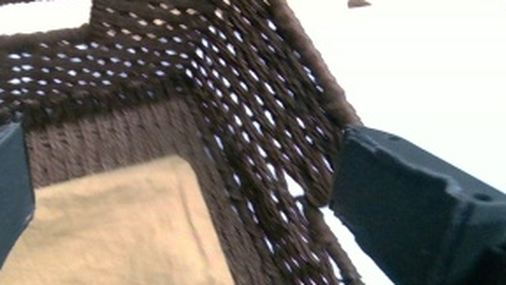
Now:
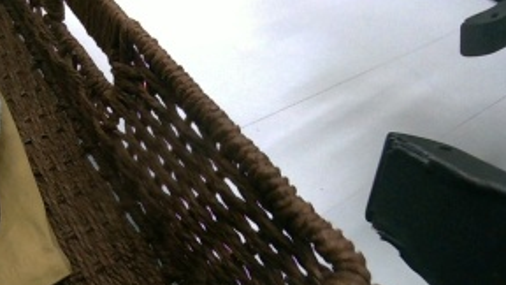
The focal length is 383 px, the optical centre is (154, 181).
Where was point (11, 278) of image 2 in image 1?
out of view
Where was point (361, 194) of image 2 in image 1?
out of view
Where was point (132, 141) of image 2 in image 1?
out of view
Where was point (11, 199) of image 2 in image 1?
out of view
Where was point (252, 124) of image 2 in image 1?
out of view
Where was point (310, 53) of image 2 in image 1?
hidden
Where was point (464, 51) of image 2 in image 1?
out of view
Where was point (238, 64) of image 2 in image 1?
hidden
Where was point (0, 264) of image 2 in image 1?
out of view
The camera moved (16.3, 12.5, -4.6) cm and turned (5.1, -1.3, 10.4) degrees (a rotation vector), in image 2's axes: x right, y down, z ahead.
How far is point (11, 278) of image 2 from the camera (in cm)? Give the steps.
Same point in image 1: out of view, so can't triangulate
Estimated depth ~ 20.1 cm
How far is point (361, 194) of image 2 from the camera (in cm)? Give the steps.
Same point in image 1: out of view, so can't triangulate
Estimated depth ~ 28.5 cm
